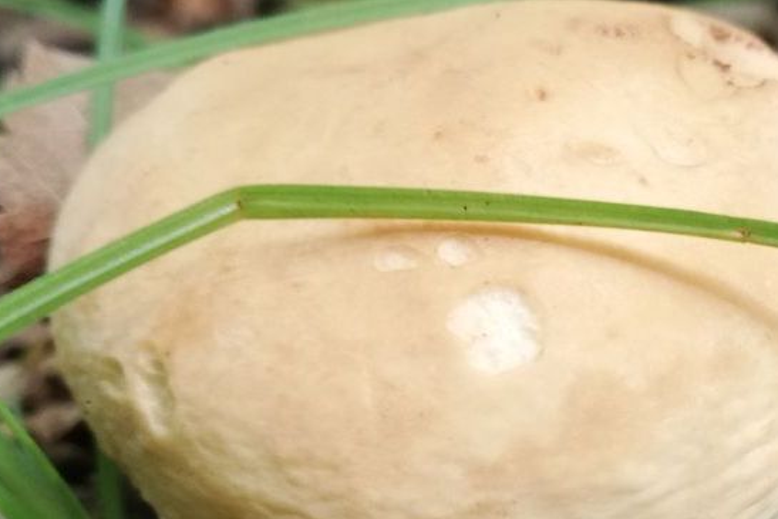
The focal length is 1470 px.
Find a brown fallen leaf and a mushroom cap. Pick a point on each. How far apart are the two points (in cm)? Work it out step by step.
Brown fallen leaf: at (46, 157), depth ≈ 16.0 cm
Mushroom cap: at (484, 329), depth ≈ 10.9 cm
Offset in the image plane ≈ 5.2 cm
Depth offset = 16.0 − 10.9 = 5.1 cm
Distance = √(offset in the image plane² + depth offset²) = √(5.2² + 5.1²) = 7.3 cm
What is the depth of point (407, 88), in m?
0.123
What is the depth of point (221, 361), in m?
0.112
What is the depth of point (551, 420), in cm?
10.7
